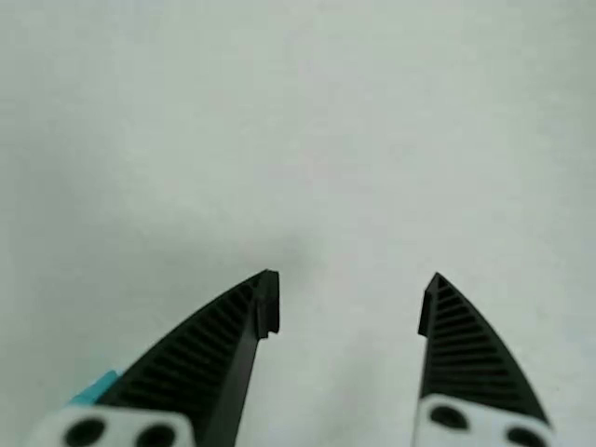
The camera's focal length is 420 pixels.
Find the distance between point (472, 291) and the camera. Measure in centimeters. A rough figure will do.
18
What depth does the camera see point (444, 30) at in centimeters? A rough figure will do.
17
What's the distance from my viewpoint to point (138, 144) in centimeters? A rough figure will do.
19
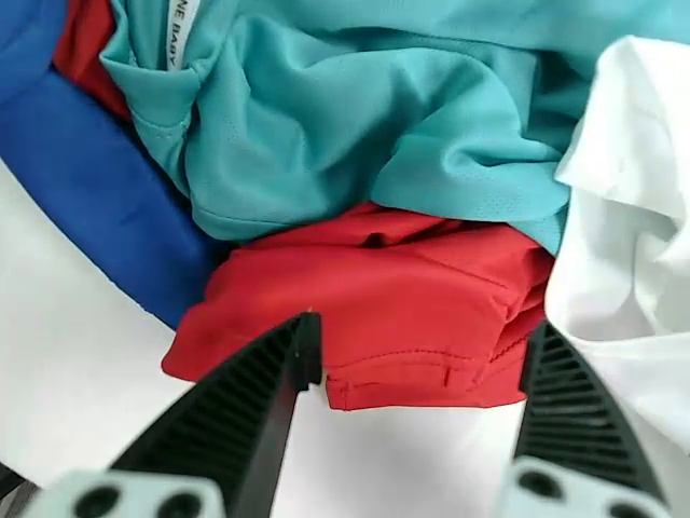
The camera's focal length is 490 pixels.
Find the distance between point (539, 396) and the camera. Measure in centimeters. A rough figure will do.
10
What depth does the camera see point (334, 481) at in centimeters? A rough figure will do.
23
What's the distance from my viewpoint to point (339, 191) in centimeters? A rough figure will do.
18
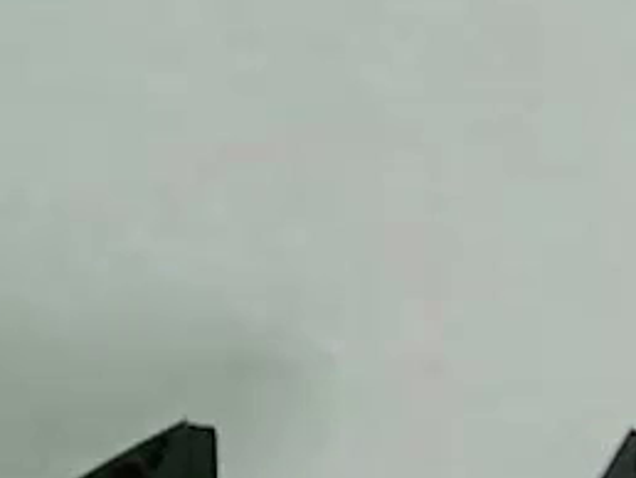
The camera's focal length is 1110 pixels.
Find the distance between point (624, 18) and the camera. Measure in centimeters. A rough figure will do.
18
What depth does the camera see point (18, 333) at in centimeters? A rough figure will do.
19
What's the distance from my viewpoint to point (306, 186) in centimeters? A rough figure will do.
18
